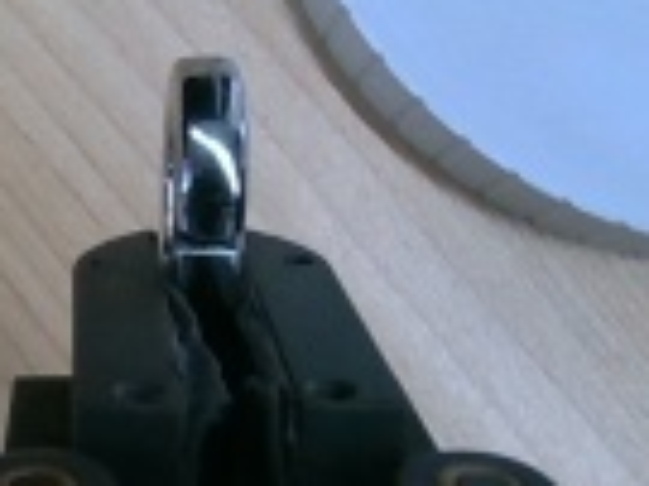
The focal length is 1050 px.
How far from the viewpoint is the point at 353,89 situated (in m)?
0.199

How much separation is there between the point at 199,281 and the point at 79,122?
101 millimetres

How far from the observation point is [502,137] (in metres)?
0.190

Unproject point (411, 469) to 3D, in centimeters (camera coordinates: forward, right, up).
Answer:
(7.7, 0.6, -1.6)

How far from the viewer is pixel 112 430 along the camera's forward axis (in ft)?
0.249

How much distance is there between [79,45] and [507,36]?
76 mm

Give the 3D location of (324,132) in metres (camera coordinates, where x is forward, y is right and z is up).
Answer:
(0.197, -0.001, 0.020)

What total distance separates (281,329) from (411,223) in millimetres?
113

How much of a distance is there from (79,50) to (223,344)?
0.110m

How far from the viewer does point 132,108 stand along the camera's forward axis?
190mm

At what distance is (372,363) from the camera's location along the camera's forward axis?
0.278 ft

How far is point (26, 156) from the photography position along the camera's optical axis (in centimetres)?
18.5

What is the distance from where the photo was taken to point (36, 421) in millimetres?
85

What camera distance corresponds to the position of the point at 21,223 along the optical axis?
0.600 ft

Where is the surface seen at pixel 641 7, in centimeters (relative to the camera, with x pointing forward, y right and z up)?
(19.9, 5.4, 4.1)

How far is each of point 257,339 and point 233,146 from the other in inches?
0.69

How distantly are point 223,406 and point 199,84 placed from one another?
0.028 meters

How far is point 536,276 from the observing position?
0.663ft
